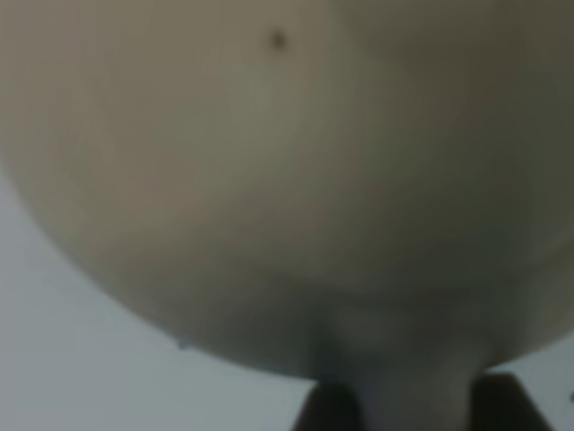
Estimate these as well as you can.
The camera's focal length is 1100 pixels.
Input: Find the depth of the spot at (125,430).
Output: 232 millimetres
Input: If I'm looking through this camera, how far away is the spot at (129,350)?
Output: 224 millimetres
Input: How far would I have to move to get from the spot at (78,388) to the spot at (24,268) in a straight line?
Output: 29 millimetres
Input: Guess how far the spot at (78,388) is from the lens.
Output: 224 millimetres
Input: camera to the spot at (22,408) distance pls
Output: 223 millimetres
